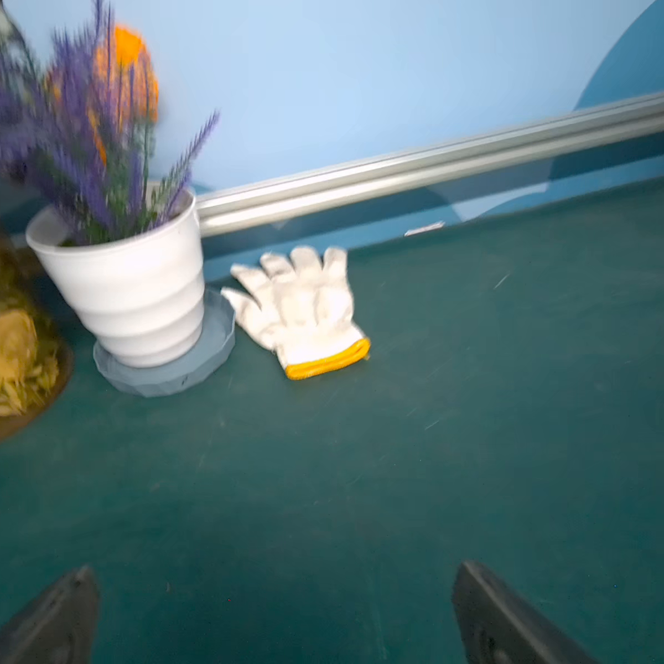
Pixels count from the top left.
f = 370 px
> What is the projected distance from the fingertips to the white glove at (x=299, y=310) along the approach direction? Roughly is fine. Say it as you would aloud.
Two hundred thirty-eight millimetres
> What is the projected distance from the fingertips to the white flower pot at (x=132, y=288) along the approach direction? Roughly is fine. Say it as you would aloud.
One hundred seventy-eight millimetres
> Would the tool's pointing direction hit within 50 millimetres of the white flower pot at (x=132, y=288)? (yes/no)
No
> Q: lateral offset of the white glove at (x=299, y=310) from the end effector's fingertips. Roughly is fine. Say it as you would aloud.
Right: eighteen millimetres
